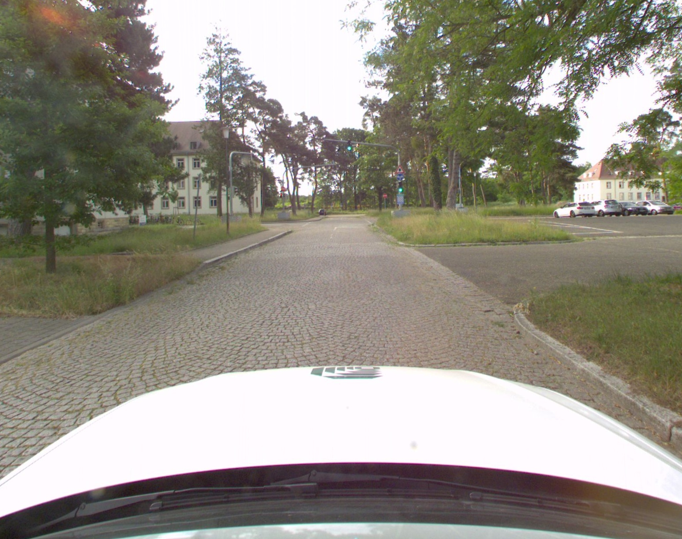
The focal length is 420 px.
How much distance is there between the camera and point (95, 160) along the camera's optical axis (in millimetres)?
10235

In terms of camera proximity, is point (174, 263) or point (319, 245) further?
point (319, 245)

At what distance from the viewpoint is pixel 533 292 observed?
7.22 meters

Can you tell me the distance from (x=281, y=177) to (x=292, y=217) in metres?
5.92

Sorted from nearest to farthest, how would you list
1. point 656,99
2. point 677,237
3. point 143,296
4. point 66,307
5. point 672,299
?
1. point 672,299
2. point 656,99
3. point 66,307
4. point 143,296
5. point 677,237

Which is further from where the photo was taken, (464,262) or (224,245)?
(224,245)

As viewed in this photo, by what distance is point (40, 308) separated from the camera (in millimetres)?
7243

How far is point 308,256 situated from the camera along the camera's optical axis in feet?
43.4

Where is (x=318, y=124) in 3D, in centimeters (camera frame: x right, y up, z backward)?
(-423, 2650, -7524)

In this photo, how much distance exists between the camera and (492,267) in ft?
33.3

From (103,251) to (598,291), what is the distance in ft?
45.9

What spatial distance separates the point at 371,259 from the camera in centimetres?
1222

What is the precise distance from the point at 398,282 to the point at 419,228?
11.6 meters

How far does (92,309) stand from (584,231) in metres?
20.4

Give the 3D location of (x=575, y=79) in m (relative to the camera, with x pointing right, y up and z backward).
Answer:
(2.68, 2.14, -4.58)

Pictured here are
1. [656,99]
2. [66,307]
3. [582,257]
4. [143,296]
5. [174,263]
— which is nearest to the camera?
[656,99]

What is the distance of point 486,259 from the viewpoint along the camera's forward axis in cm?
1156

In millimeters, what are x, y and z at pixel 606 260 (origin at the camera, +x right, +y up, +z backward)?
(6507, 245, -10500)

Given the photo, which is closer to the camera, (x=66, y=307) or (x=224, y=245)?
(x=66, y=307)

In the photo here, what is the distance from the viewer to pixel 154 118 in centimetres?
901

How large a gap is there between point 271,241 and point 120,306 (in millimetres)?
13941

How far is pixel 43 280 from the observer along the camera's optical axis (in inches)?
352

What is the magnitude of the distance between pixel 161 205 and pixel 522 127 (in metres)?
78.0
